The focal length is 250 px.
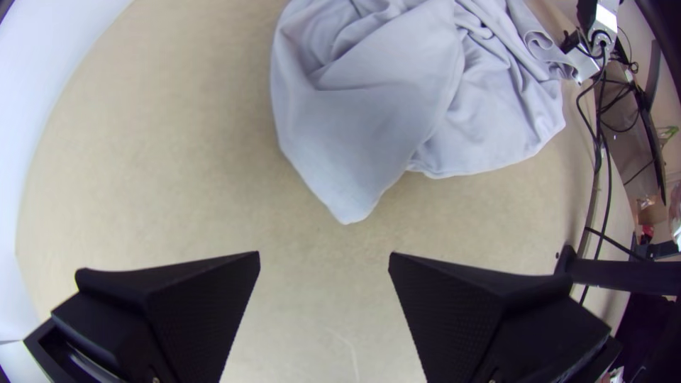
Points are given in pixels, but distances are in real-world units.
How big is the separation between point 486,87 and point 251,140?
0.221 m

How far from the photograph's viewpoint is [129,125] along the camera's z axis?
0.185m

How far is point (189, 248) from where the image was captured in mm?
172

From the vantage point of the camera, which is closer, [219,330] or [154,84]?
[219,330]

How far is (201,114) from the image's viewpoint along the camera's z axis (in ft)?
0.608

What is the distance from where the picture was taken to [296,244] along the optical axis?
17.3 centimetres

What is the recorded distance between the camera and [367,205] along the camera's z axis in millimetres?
156

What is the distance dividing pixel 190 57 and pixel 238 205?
0.547 ft

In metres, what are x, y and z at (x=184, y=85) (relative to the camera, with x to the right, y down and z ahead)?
(-0.134, -0.104, 0.189)

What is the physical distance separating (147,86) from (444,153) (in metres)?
0.295

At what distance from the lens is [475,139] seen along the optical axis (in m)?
0.175

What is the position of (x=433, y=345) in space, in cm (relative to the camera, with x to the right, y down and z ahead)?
(3.9, 5.5, 7.0)

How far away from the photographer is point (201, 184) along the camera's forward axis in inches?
7.00

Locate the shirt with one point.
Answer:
[361, 128]

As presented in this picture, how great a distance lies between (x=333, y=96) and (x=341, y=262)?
0.386 ft

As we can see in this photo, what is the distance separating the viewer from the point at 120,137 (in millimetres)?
184

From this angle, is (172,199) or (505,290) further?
(172,199)
